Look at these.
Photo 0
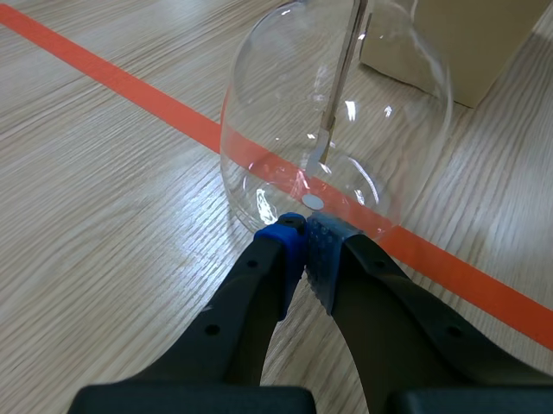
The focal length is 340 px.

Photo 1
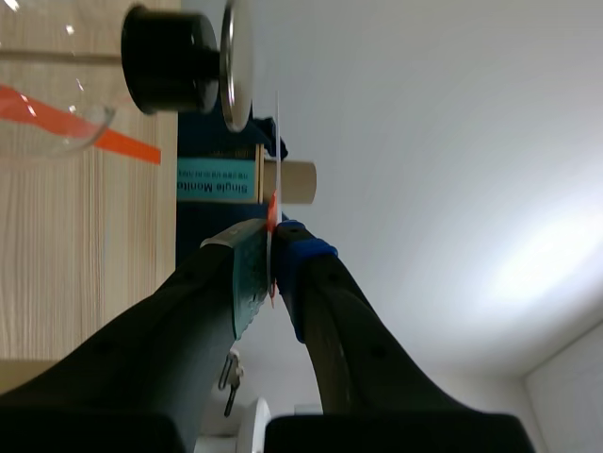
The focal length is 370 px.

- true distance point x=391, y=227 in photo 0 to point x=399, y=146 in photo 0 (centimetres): 6
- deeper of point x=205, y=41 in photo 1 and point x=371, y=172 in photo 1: point x=371, y=172 in photo 1
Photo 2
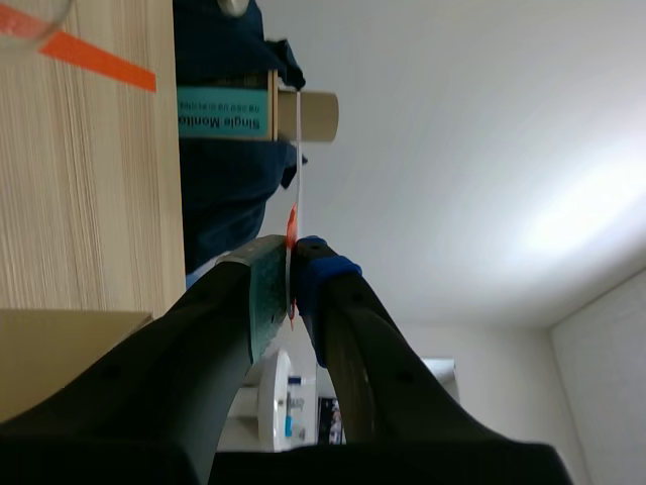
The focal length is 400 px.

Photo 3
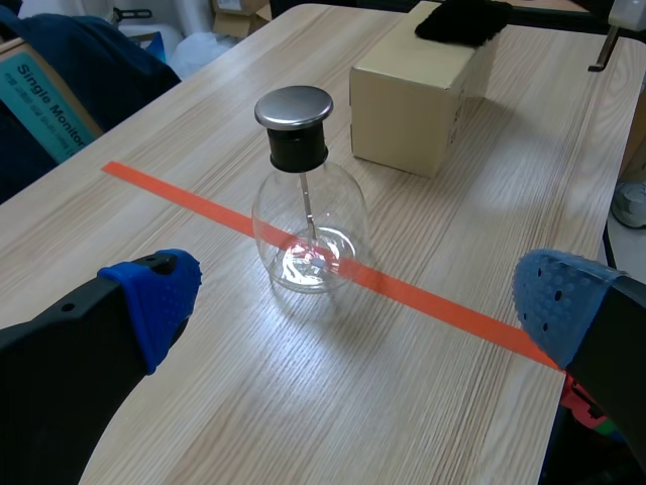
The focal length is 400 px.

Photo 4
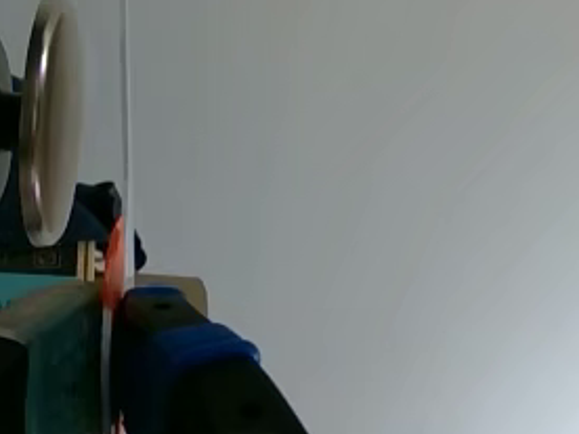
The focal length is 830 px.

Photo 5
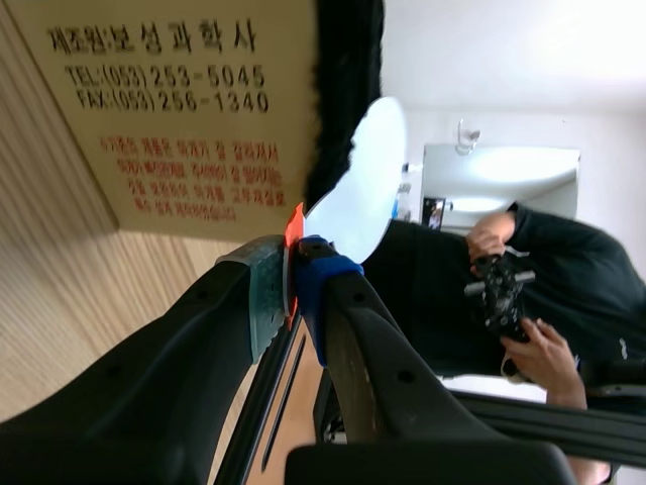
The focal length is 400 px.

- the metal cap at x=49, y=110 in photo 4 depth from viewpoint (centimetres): 15
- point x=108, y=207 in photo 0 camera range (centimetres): 17
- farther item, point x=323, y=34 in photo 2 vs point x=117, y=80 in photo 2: point x=323, y=34 in photo 2
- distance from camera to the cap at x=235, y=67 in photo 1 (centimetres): 12
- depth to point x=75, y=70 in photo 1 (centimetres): 13
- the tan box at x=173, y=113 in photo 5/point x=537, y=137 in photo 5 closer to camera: tan box at x=173, y=113 in photo 5
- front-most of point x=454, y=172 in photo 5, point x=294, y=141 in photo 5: point x=294, y=141 in photo 5
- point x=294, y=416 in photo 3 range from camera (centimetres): 28
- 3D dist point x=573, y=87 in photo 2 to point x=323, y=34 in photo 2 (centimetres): 67
